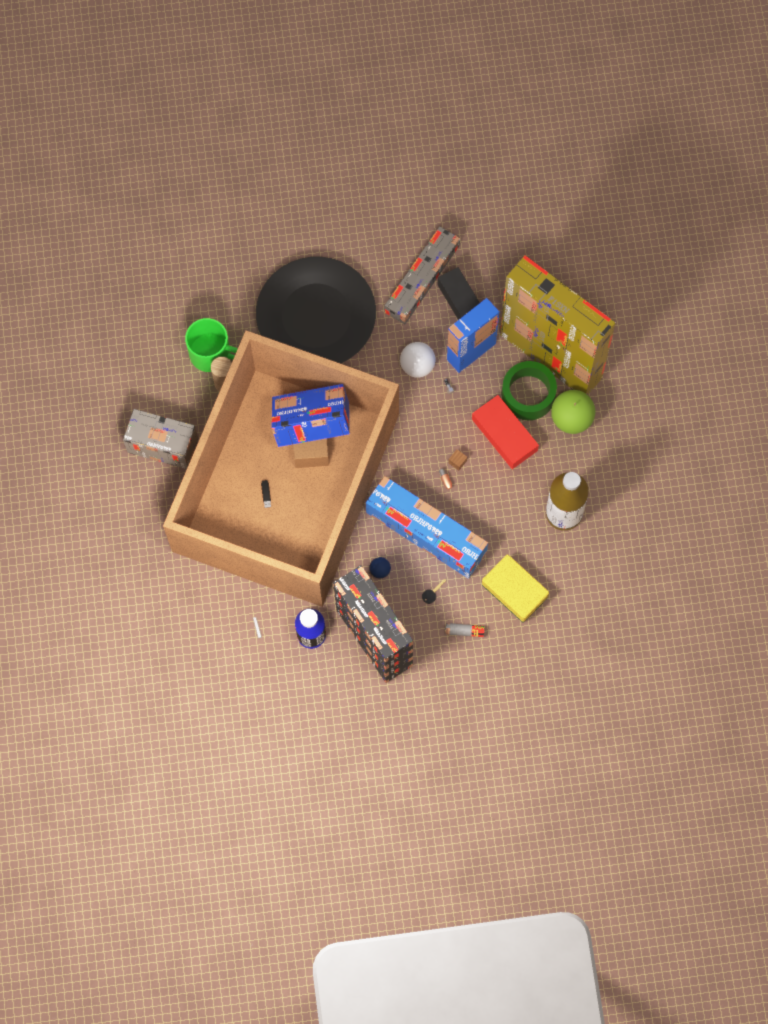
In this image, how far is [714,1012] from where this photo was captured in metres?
3.982

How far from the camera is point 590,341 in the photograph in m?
4.047

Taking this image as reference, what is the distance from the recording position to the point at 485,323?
164.70 inches

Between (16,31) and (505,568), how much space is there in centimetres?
147.7

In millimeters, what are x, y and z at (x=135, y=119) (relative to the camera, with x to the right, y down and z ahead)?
(-490, -774, 4487)

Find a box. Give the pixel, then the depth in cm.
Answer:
(555,326), 410.7 cm

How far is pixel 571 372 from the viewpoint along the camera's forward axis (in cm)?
424.4

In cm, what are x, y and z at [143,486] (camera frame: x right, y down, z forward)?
(-45.1, -4.8, 426.8)

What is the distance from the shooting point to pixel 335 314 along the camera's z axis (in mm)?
4361

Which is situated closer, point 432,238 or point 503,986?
point 503,986

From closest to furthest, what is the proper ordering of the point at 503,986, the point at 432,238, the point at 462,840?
the point at 503,986 < the point at 462,840 < the point at 432,238

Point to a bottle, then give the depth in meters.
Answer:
(310, 628), 4.074 meters

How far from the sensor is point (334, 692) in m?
4.152

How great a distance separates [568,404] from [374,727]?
699 millimetres

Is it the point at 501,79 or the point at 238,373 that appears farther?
the point at 501,79

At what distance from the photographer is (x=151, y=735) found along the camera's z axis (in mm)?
4131

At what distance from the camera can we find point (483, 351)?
4325 mm

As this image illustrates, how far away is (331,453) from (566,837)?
0.839 meters

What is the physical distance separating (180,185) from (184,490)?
699 mm
